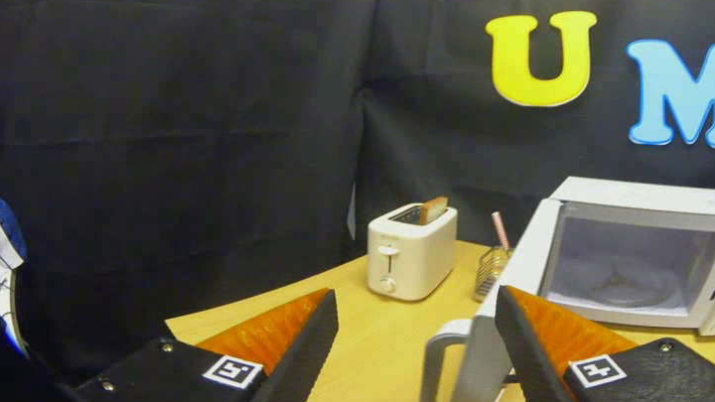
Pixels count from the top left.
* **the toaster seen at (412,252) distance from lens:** 0.541 m
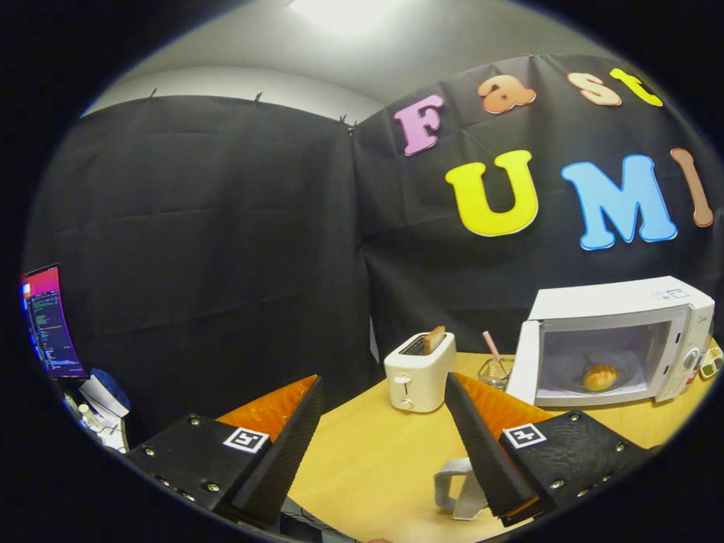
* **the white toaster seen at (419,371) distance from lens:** 0.443 m
